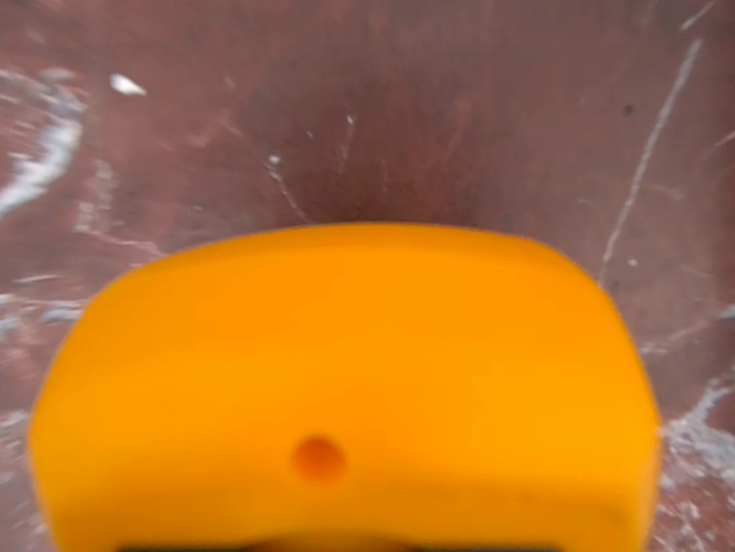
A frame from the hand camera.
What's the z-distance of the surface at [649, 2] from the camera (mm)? 91 mm.
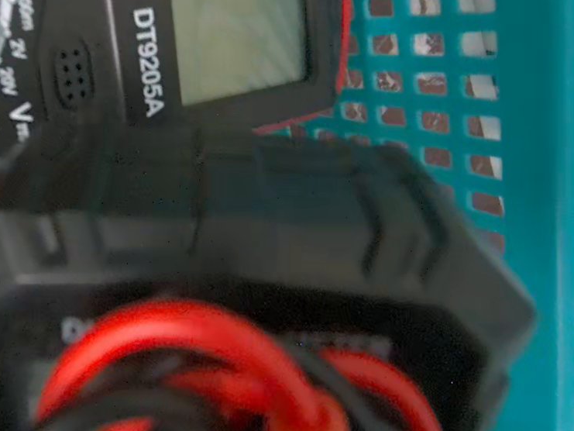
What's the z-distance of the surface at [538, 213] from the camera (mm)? 151 mm.
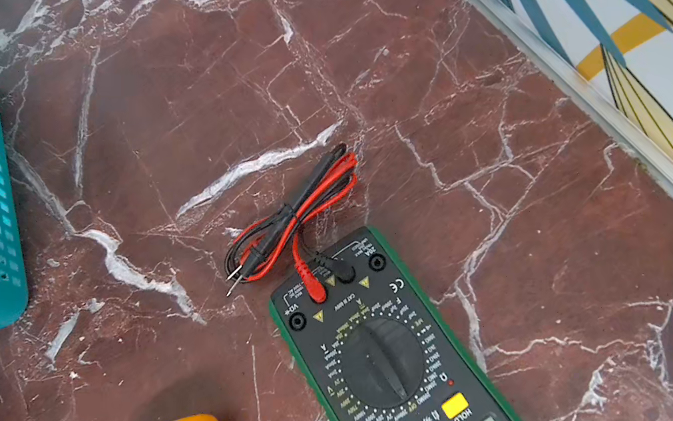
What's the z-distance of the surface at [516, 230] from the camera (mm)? 281 mm.
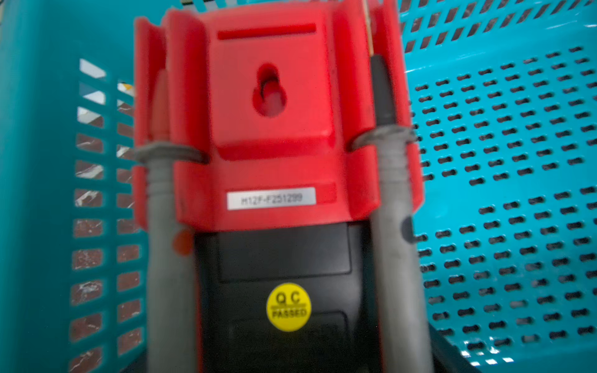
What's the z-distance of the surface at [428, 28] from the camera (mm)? 136 mm.
